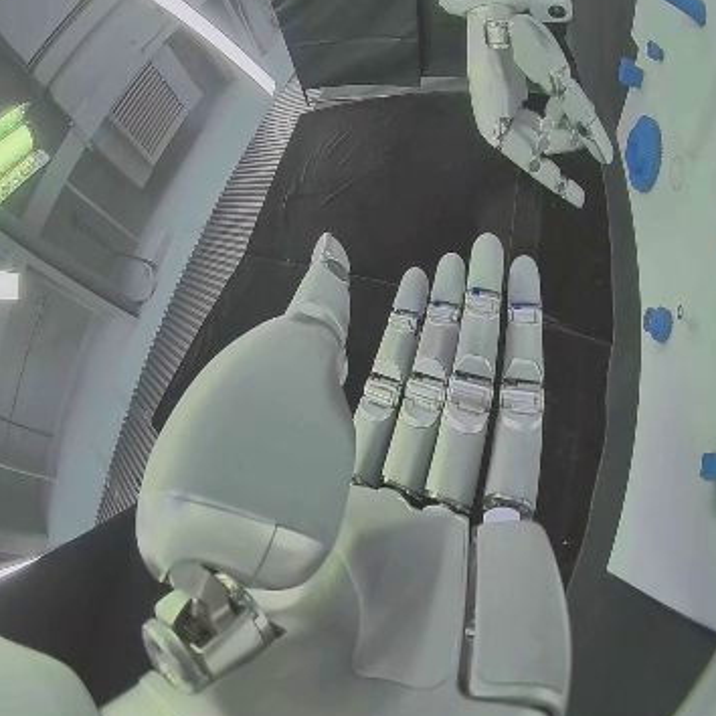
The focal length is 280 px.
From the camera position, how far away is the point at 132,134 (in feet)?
4.379

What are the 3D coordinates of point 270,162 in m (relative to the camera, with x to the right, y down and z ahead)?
(-0.503, -0.919, 1.393)

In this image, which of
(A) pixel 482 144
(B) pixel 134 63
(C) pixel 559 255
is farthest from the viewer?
(B) pixel 134 63

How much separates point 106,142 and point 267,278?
5.703 feet

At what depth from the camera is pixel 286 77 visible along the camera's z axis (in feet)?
5.323

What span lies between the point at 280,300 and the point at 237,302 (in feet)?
0.816

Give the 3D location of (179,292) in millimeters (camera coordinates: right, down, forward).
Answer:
(-1119, -318, 1469)

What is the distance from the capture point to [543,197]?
71.5 cm

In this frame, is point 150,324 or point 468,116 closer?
point 468,116

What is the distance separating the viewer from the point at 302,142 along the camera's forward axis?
1224mm

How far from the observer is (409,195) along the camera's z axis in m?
0.906

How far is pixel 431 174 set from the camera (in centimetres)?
88.8

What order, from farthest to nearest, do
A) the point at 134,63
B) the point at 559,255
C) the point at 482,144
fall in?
the point at 134,63 > the point at 482,144 > the point at 559,255

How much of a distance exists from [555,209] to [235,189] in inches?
66.05

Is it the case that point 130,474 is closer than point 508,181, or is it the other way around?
point 508,181

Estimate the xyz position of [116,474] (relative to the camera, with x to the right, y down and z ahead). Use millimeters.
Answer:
(-1485, 635, 1256)

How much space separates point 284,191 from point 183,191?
3.877ft

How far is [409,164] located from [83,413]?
2.594m

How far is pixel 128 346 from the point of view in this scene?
1540 mm

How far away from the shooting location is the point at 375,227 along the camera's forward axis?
0.934 m

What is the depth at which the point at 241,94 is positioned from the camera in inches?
69.35

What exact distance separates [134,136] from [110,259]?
0.817m

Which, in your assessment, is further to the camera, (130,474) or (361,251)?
(130,474)
